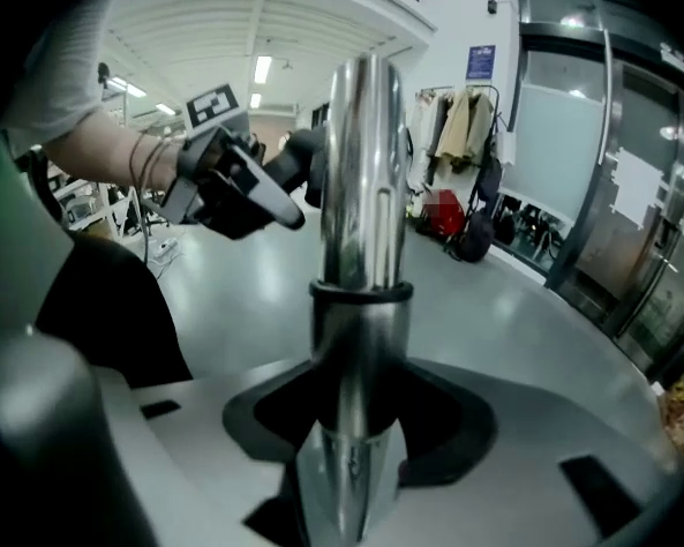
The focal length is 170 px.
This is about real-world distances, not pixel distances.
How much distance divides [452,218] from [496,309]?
0.874 m

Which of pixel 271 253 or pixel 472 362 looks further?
pixel 271 253

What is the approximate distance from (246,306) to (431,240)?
5.442 ft

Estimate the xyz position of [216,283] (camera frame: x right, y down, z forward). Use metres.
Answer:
(-0.655, 0.052, 0.811)

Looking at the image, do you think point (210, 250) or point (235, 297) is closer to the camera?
point (235, 297)

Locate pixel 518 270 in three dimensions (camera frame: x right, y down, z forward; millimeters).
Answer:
(1808, -26, 1290)

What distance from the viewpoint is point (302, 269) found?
982 mm

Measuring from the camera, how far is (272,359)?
21.05 inches

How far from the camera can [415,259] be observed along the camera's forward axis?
123.0cm

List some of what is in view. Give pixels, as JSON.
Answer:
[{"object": "shiny wand", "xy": [361, 186]}, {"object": "glass wall", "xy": [580, 151]}]

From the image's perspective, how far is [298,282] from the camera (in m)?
0.883

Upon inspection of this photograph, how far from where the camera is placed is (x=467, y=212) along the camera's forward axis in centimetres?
130.8

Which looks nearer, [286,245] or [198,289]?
[198,289]

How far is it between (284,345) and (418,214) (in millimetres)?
1729

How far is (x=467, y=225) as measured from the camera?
4.380 ft

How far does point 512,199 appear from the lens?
127.4 centimetres

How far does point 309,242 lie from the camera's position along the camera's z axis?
1280mm

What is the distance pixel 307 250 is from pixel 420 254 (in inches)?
34.44
